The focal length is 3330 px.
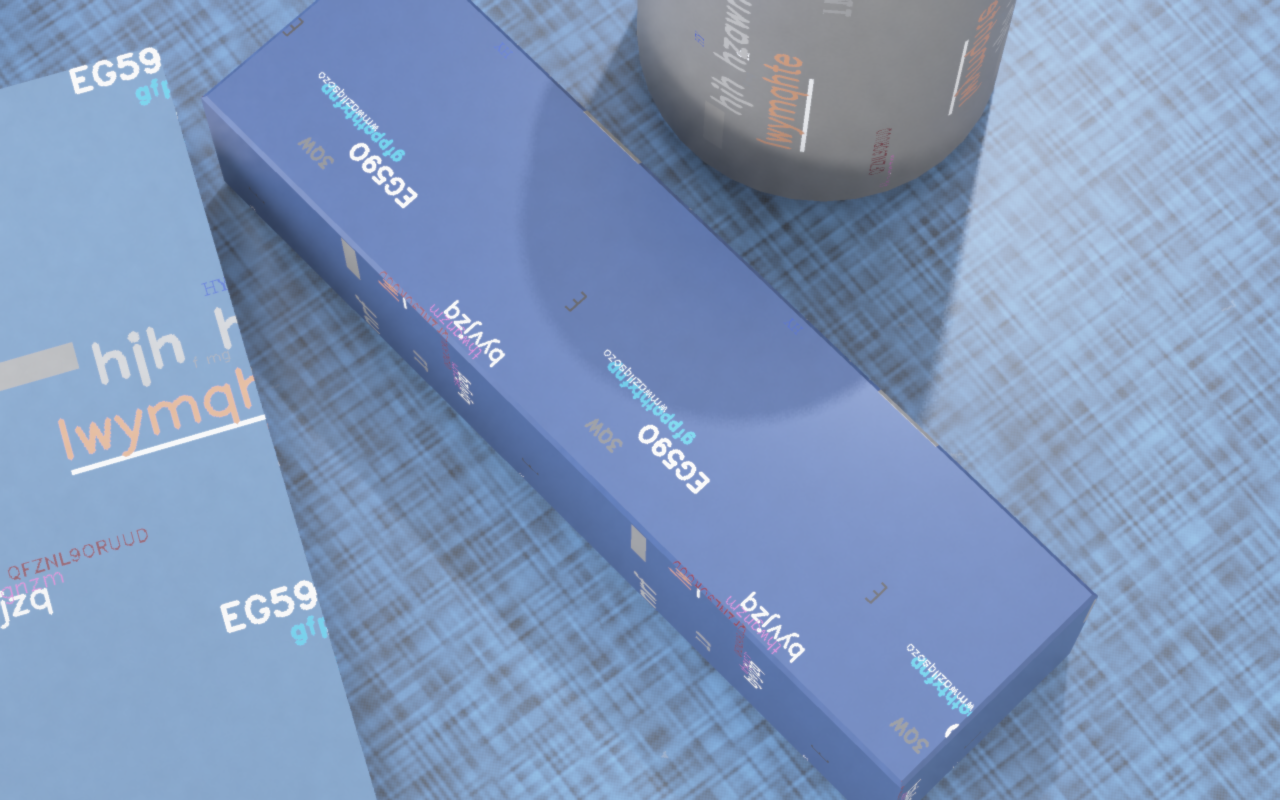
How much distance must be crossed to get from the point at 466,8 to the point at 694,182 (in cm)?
5.9

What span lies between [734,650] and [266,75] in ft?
0.428

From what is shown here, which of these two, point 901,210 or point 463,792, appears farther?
point 901,210

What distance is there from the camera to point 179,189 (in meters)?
0.591

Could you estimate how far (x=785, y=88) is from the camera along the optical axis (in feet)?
1.870

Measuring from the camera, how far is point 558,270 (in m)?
0.573

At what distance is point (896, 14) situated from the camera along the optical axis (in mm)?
542

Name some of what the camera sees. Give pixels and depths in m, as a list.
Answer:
- box (649, 386): 0.567 m

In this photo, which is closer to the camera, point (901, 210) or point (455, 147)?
point (455, 147)

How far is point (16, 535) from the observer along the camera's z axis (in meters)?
0.569

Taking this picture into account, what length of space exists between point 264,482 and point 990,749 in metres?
0.136

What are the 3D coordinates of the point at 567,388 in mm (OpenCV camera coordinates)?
(-12, -2, 566)

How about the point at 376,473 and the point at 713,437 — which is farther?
the point at 376,473

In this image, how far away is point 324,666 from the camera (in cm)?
56.2

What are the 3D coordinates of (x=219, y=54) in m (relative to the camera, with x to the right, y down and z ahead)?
(-0.080, -0.065, 0.629)

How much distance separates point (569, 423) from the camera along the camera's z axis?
56.4 cm

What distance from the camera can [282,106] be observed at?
0.583 metres

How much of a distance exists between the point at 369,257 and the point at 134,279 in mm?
44
